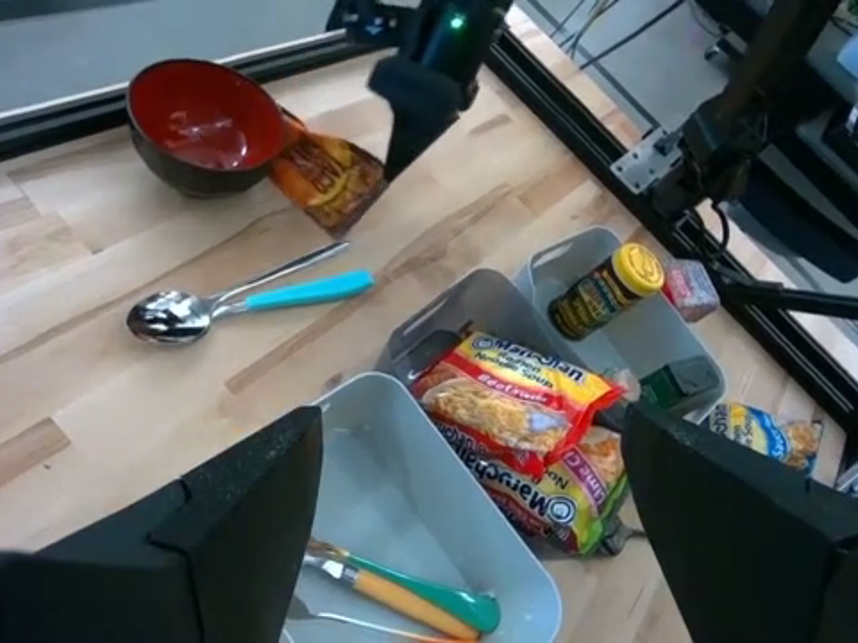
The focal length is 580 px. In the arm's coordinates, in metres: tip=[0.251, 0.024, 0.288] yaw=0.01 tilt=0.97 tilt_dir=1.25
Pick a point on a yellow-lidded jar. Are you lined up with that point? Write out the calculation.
Yellow-lidded jar: at (626, 279)
Going straight down, the gripper lands at: (226, 596)
Gap right in the picture ≈ 0.276 m
Gap up in the picture ≈ 0.250 m
Picture right, in the arm's axes = (cos(yaw), sin(yaw)) = (cos(0.01), sin(0.01)) = (1.000, 0.010)
Picture up, in the arm's axes = (-sin(yaw), cos(yaw)) = (-0.010, 1.000)
Move = gap right × picture right + gap up × picture up = 0.276 × (1.000, 0.010) + 0.250 × (-0.010, 1.000) = (0.274, 0.253) m
Target = tip + move = (0.251, 0.024) + (0.274, 0.253) = (0.525, 0.277) m
Length of the move = √(0.274² + 0.253²) = 0.373 m
Lined up (within 0.02 m)? 0.373 ≥ 0.02, so no
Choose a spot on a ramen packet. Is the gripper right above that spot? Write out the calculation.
Ramen packet: at (324, 170)
Going straight down, the gripper lands at: (226, 596)
Gap right in the picture ≈ 0.020 m
Gap up in the picture ≈ 0.327 m
Picture right, in the arm's axes = (cos(yaw), sin(yaw)) = (cos(0.01), sin(0.01)) = (1.000, 0.010)
Picture up, in the arm's axes = (-sin(yaw), cos(yaw)) = (-0.010, 1.000)
Move = gap right × picture right + gap up × picture up = 0.020 × (1.000, 0.010) + 0.327 × (-0.010, 1.000) = (0.017, 0.327) m
Target = tip + move = (0.251, 0.024) + (0.017, 0.327) = (0.268, 0.351) m
Length of the move = √(0.017² + 0.327²) = 0.327 m
Lined up (within 0.02 m)? 0.327 ≥ 0.02, so no
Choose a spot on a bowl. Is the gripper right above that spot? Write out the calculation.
Bowl: at (206, 116)
Going straight down, the gripper lands at: (226, 596)
Gap right in the picture ≈ -0.081 m
Gap up in the picture ≈ 0.348 m
Picture right, in the arm's axes = (cos(yaw), sin(yaw)) = (cos(0.01), sin(0.01)) = (1.000, 0.010)
Picture up, in the arm's axes = (-sin(yaw), cos(yaw)) = (-0.010, 1.000)
Move = gap right × picture right + gap up × picture up = -0.081 × (1.000, 0.010) + 0.348 × (-0.010, 1.000) = (-0.084, 0.347) m
Target = tip + move = (0.251, 0.024) + (-0.084, 0.347) = (0.167, 0.371) m
Length of the move = √((-0.084)² + 0.347²) = 0.357 m
Lined up (within 0.02 m)? 0.357 ≥ 0.02, so no
